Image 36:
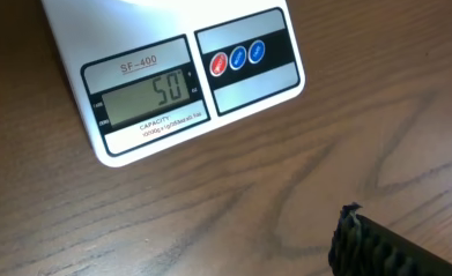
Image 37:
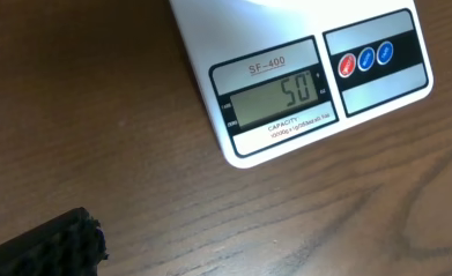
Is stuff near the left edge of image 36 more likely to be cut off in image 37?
no
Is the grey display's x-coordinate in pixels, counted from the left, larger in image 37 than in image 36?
yes
